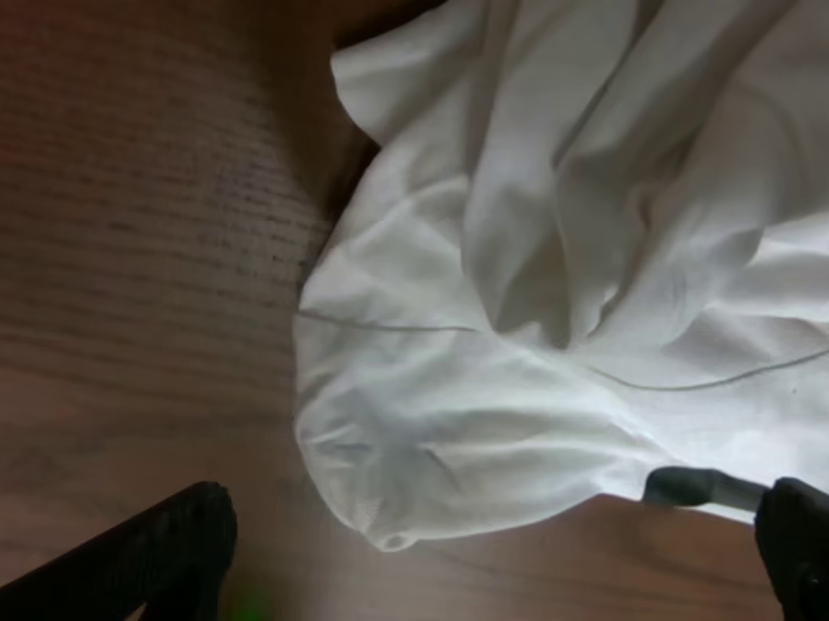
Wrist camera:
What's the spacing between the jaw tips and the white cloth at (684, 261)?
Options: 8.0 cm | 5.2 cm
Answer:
5.2 cm
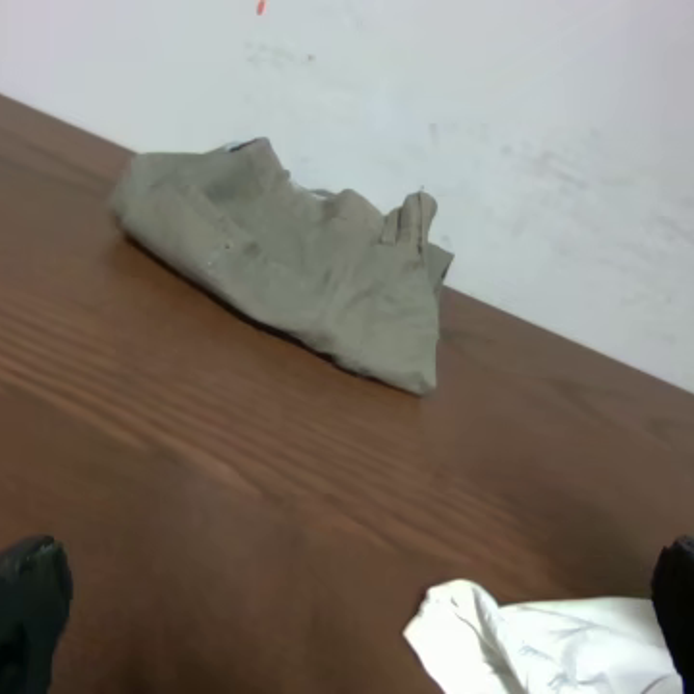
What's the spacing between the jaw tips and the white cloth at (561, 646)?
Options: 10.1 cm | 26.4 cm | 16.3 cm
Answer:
26.4 cm
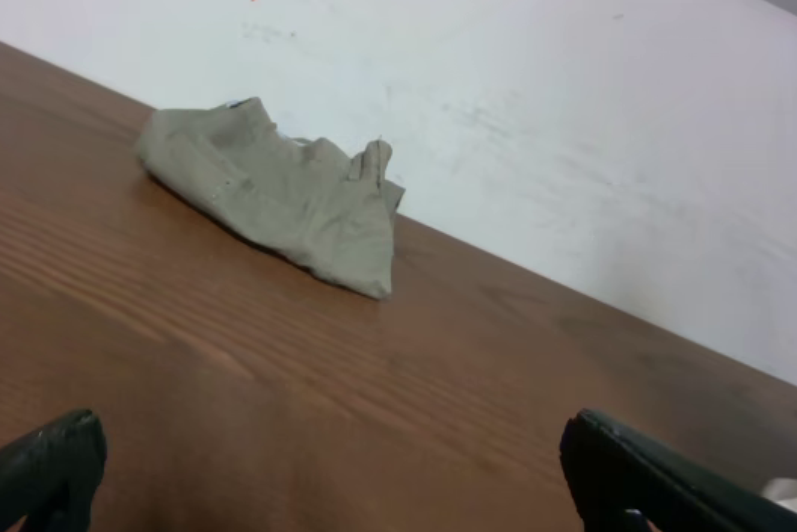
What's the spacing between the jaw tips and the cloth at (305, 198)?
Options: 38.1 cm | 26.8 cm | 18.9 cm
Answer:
38.1 cm
